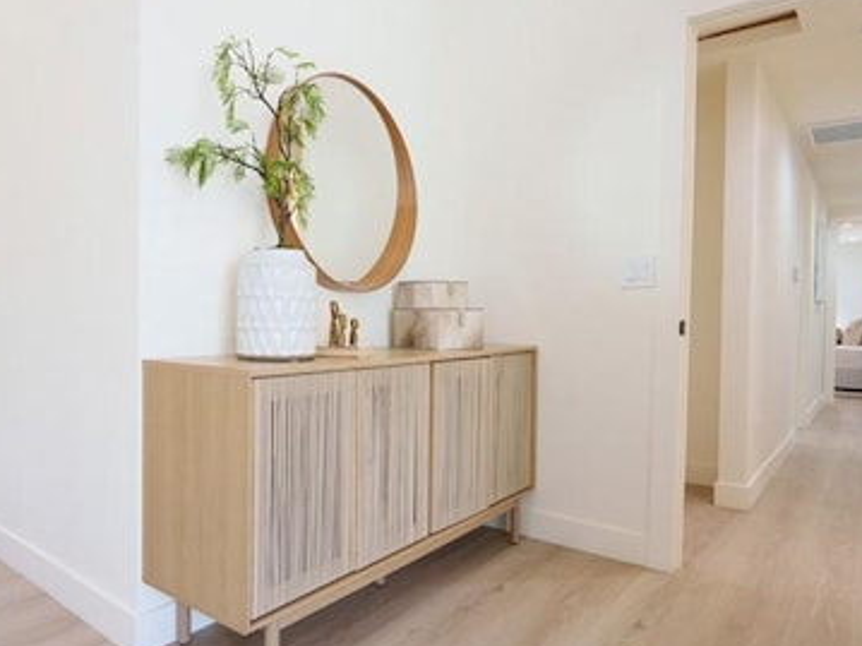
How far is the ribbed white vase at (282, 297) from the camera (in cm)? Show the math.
Edges: (277, 246), (277, 361)
Actual span ≈ 31.6 cm
Apparent span = 361 - 246 = 115 px
Focal length ≈ 650 px
Depth = focal length × actual span / apparent span = 650 × 31.6 / 115 = 178.6 cm
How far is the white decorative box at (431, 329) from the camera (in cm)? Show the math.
Edges: (391, 329), (483, 329)
Actual span ≈ 34.4 cm
Apparent span = 483 - 391 = 92 px
Depth = focal length × actual span / apparent span = 650 × 34.4 / 92 = 243.0 cm
